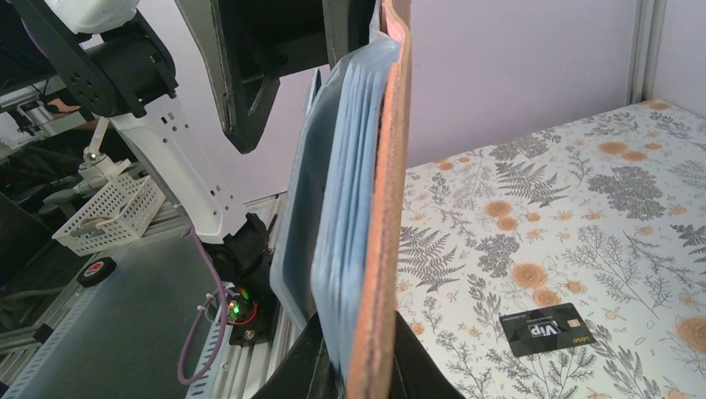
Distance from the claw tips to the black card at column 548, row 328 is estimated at 393 mm.
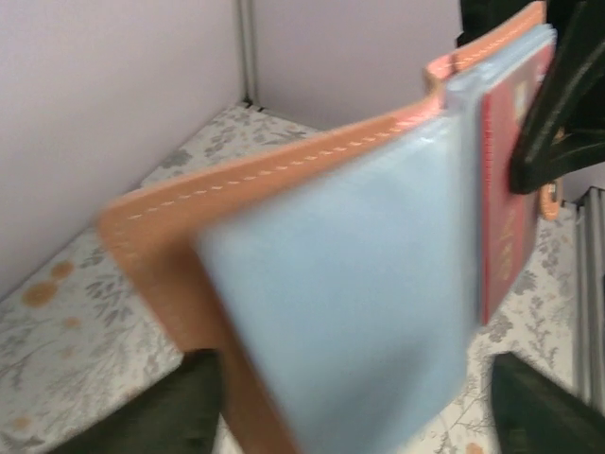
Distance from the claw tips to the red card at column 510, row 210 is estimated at 77 mm.
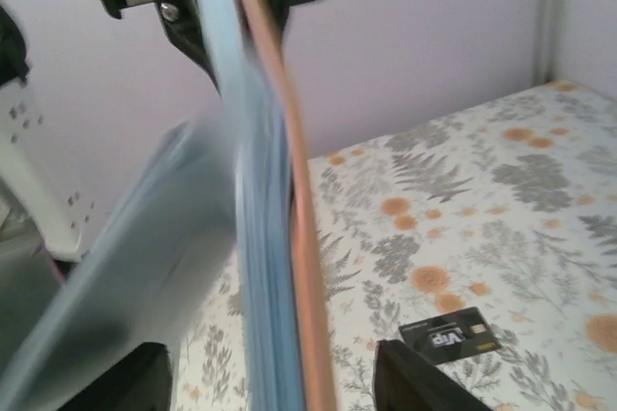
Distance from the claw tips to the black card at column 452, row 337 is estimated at 378 mm.
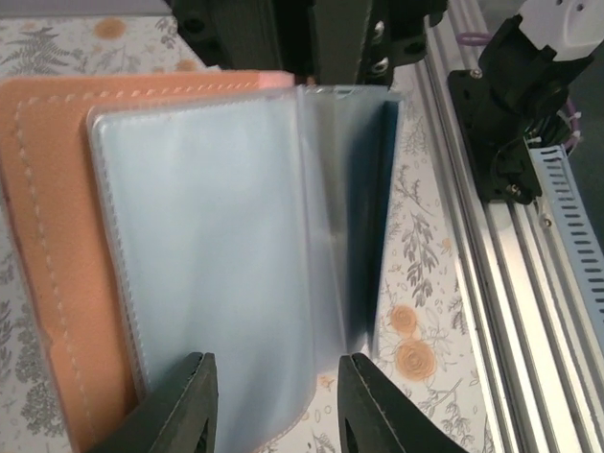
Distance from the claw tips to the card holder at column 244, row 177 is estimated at 46 mm.
